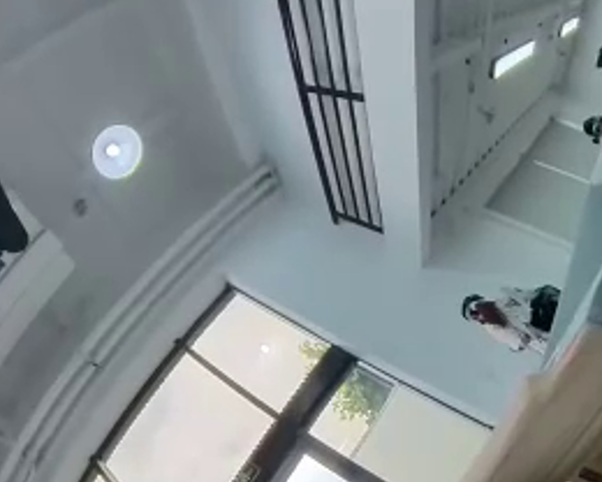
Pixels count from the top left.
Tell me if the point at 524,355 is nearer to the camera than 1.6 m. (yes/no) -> no
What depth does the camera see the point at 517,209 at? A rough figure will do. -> 3.7 m from the camera.
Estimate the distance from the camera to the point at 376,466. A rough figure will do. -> 2.5 m from the camera.
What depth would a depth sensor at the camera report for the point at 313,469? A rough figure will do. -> It's about 2.7 m away.
